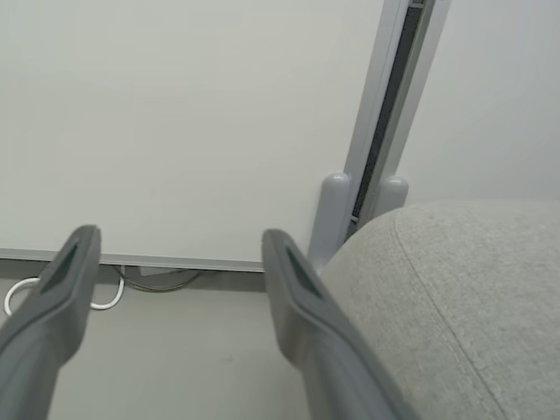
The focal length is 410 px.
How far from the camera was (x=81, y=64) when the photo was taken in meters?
0.478

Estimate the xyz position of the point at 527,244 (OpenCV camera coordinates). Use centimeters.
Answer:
(14.1, 2.1, 27.2)

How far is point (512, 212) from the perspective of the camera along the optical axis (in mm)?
316

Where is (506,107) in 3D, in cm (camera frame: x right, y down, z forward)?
(28.7, -13.2, 60.1)

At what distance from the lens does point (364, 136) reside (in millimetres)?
595

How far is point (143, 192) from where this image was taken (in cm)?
58.0

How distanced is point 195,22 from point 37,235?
1.307ft

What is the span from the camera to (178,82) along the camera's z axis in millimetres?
513

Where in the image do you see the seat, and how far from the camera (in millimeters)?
[532, 323], 215 millimeters

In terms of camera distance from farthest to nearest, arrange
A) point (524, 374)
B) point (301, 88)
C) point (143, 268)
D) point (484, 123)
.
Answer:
point (143, 268) → point (484, 123) → point (301, 88) → point (524, 374)

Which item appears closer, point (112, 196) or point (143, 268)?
point (112, 196)

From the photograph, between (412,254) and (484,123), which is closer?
(412,254)

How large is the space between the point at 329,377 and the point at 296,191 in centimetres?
55.0

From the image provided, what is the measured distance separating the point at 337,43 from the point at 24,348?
52.6 cm

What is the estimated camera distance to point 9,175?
1.739 feet

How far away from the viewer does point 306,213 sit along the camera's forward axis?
642mm

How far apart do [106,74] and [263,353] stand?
44.9cm

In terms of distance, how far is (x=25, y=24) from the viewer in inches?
17.46
